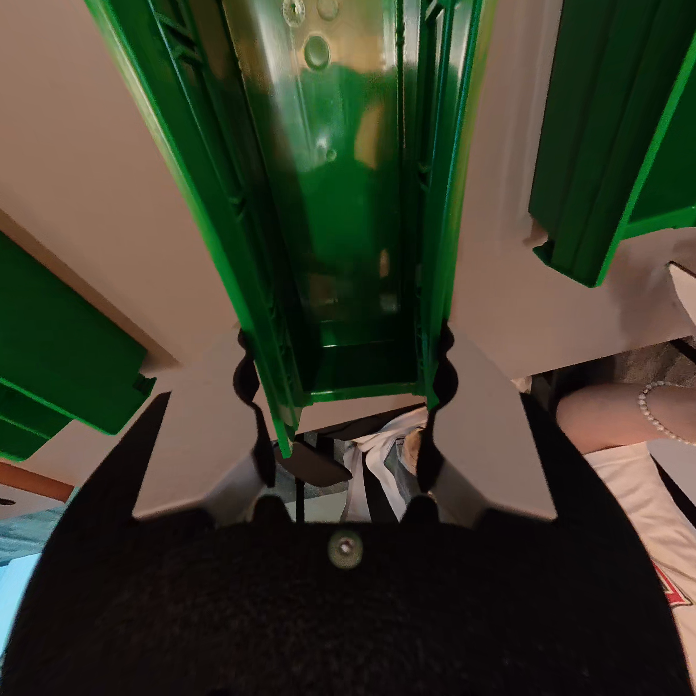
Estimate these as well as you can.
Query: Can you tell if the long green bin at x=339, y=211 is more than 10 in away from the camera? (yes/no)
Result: no
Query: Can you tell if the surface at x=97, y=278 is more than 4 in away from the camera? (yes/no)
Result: yes
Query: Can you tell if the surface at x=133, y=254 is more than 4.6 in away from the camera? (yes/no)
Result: yes
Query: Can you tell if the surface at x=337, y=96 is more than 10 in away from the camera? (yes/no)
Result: no
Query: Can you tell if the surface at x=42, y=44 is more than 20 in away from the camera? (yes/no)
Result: no
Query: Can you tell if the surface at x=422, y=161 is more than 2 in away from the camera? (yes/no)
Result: yes
